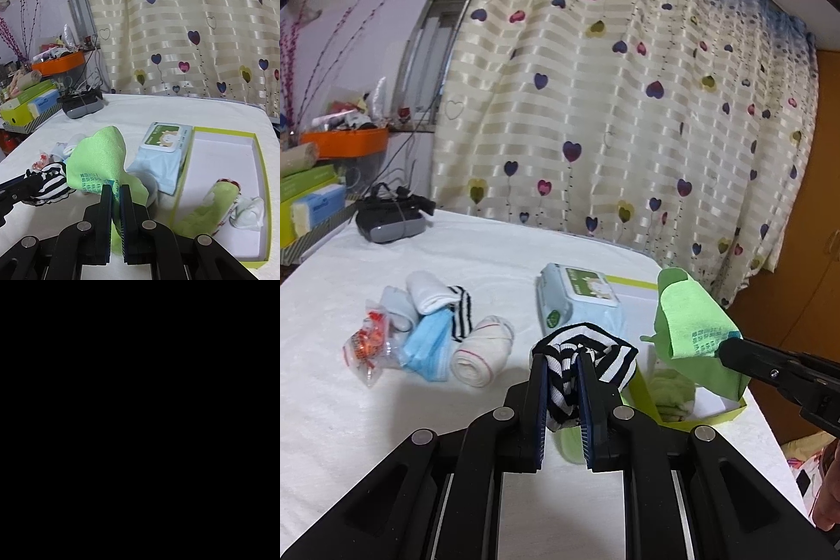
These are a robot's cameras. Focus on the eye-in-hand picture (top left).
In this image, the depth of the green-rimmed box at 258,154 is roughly 12.1 in.
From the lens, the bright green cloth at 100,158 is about 5.2 in away.
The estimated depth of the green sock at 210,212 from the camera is 8.3 in.
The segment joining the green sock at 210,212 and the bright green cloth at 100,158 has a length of 6.7 in.
